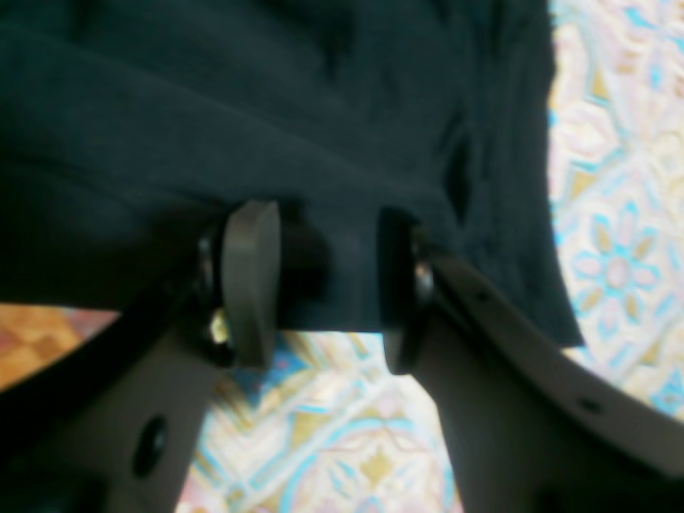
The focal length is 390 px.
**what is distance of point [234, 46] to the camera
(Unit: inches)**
5.4 in from the camera.

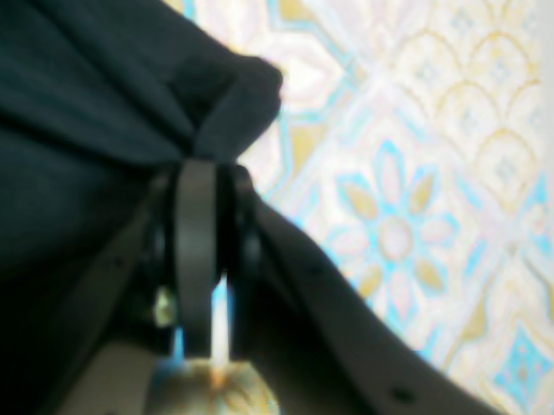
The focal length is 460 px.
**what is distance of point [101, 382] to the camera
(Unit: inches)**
2.6 in from the camera.

